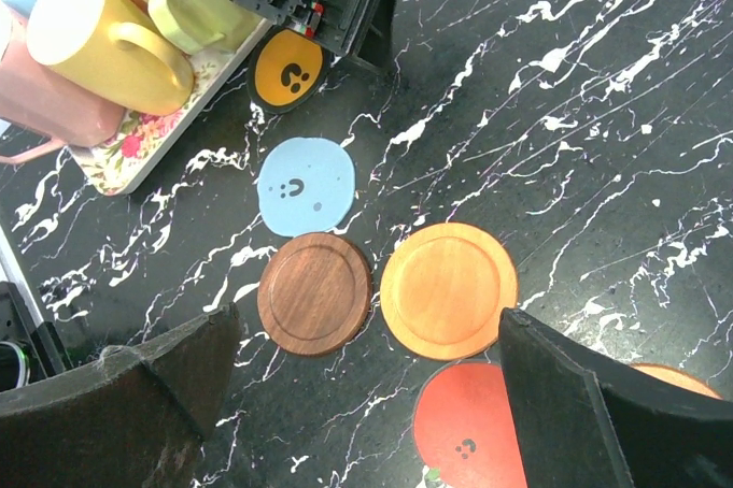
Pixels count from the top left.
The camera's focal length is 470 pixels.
- Would the yellow-orange coaster at <450, 282> remain out ahead of the end effector after it moves 200 mm forward?
= No
- Along the direction of approach, how far does the dark wooden coaster at <316, 282> lie ahead of the tips in mm? Digits only.
= 123
- In the direction the gripper is pointing, how far off is the pale blue coaster at <307, 167> in mm? Digits only.
= 212
- how far sideways is the dark wooden coaster at <316, 282> from the tool tip
Answer in mm. Digits only. Use signs: + is left.
= +42
- gripper has to go left to reach the yellow-orange coaster at <450, 282>?
= No
- how much to nudge the hand left or right for the pale blue coaster at <307, 167>
Answer in mm. Digits only. Positive means left.
= +54
